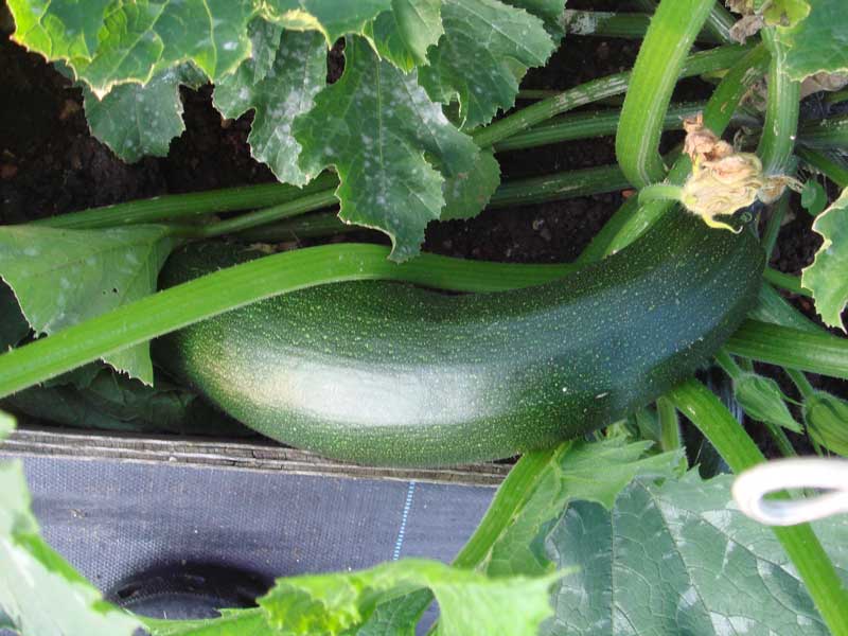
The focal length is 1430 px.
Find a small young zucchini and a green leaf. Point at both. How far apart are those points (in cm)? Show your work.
Small young zucchini: pixel (465, 349), depth: about 78.5 cm
Green leaf: pixel (383, 148), depth: about 76.4 cm
Gap in the image plane: about 11.6 cm
Depth gap = 78.5 - 76.4 = 2.1 cm
Straight-line distance = sqrt(gap in the image plane^2 + depth gap^2) = sqrt(11.6^2 + 2.1^2) = 11.8 cm
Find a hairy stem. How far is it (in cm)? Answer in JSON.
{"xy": [597, 94], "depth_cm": 86.8}
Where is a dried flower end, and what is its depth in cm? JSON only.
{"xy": [724, 177], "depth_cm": 74.9}
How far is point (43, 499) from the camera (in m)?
0.906
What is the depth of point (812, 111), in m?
0.890
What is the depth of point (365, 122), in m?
0.762
